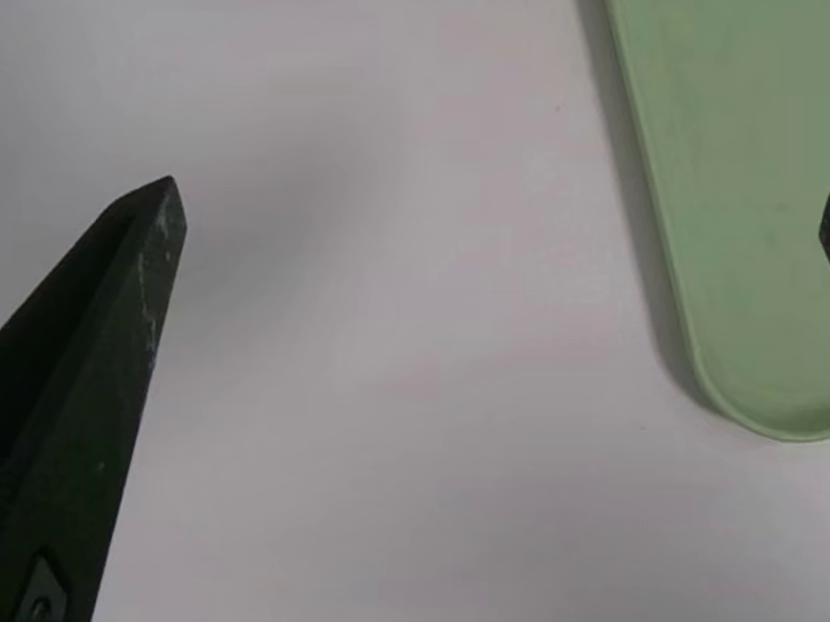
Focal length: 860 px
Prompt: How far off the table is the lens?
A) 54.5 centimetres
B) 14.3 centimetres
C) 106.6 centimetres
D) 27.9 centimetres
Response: D

